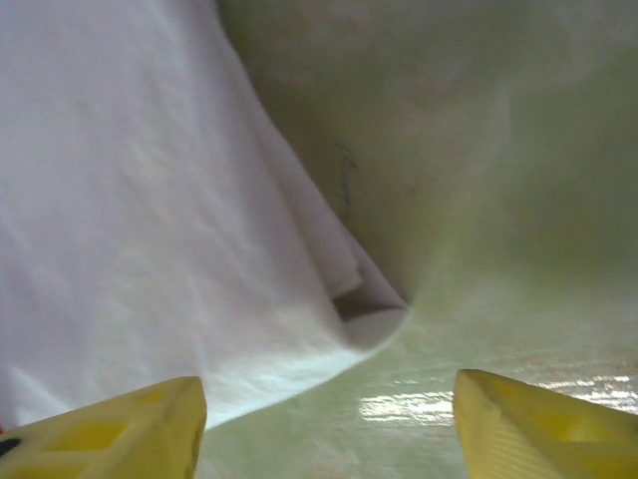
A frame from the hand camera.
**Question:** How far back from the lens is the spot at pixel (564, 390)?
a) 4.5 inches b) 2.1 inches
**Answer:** a

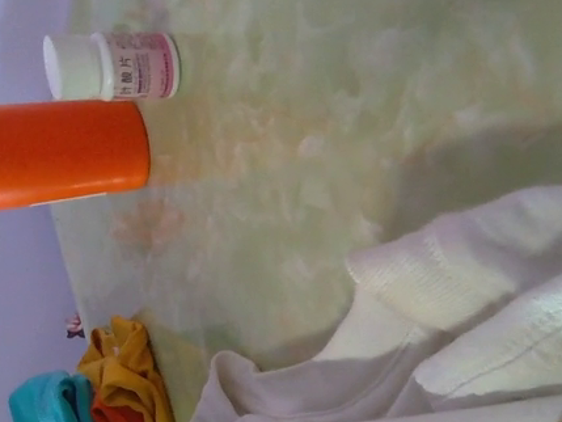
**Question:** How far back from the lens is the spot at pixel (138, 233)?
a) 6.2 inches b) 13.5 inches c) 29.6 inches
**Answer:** b

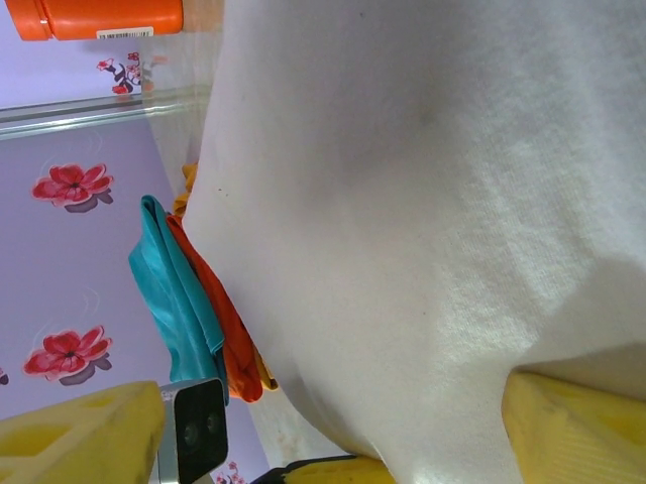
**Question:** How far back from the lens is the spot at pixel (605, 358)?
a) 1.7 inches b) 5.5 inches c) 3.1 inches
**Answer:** c

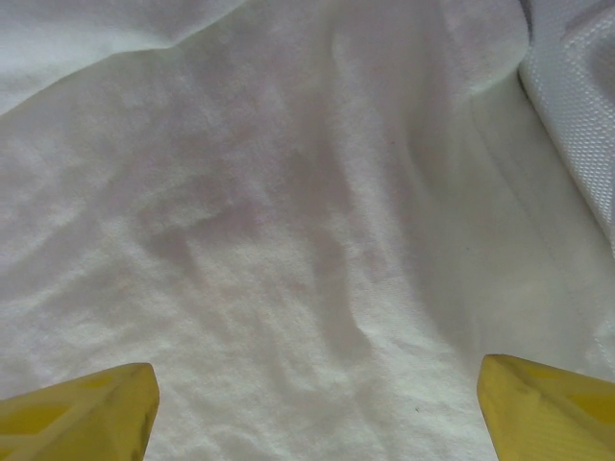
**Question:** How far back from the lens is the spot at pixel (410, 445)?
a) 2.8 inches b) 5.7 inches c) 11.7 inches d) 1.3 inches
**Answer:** b

